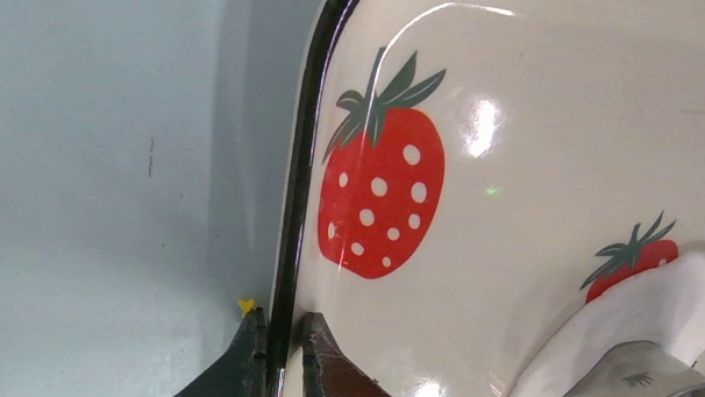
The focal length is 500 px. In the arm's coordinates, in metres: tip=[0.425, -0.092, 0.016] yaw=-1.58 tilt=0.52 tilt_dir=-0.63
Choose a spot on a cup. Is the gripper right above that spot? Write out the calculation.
Cup: pixel (641, 387)
Going straight down, the gripper lands at: (283, 317)
Error right in the image ≈ 0.135 m
Error up in the image ≈ -0.044 m
Image right, in the arm's axes = (cos(yaw), sin(yaw)) = (cos(-1.58), sin(-1.58)) = (-0.009, -1.000)
Image up, in the arm's axes = (-sin(yaw), cos(yaw)) = (1.000, -0.009)
Move = error right × image right + error up × image up = 0.135 × (-0.009, -1.000) + (-0.044) × (1.000, -0.009) = (-0.045, -0.135) m
Target = tip + move = (0.425, -0.092) + (-0.045, -0.135) = (0.380, -0.227) m
Length of the move = √((-0.045)² + (-0.135)²) = 0.142 m
Lined up (within 0.02 m)? 0.142 ≥ 0.02, so no
